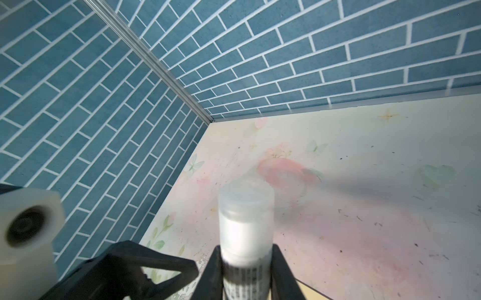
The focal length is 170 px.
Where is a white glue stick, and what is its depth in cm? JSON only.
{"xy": [251, 242], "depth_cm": 6.8}
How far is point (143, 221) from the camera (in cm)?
67.5
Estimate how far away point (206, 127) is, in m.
0.868
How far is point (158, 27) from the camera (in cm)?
52.3
